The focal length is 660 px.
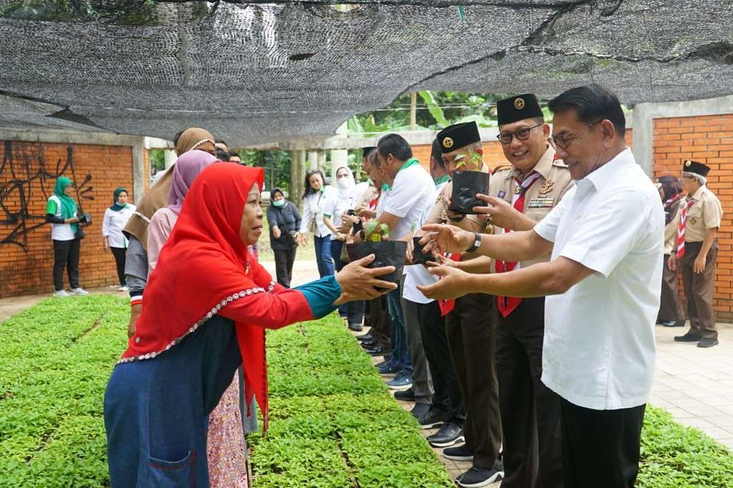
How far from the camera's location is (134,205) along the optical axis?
13.9 meters

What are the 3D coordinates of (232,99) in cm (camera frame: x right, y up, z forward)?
(-137, 148, 677)

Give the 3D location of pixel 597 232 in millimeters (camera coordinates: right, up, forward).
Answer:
(797, 39, 2277)

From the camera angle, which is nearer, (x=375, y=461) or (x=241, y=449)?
(x=241, y=449)

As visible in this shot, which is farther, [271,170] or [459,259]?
[271,170]

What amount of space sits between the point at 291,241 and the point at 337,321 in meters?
2.12

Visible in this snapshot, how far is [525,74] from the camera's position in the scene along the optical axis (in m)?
5.38

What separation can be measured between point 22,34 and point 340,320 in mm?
6373

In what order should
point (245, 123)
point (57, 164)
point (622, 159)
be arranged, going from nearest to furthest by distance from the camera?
point (622, 159) < point (245, 123) < point (57, 164)

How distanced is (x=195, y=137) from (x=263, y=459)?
2215 mm

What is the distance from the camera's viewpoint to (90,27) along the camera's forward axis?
404cm

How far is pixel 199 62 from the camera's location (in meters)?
5.05

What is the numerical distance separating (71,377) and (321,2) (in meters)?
4.76

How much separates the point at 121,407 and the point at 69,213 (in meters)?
10.7

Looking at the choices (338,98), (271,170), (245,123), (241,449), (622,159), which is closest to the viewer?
(622,159)

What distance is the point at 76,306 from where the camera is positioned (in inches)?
426

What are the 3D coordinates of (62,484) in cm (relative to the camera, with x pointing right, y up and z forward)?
(-194, -153, 421)

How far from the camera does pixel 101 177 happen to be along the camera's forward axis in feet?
45.2

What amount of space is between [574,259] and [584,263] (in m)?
0.04

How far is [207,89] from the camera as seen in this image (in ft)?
20.1

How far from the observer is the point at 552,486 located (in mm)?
3186

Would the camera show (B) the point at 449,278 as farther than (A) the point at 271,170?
No

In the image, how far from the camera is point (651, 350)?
2.48 metres
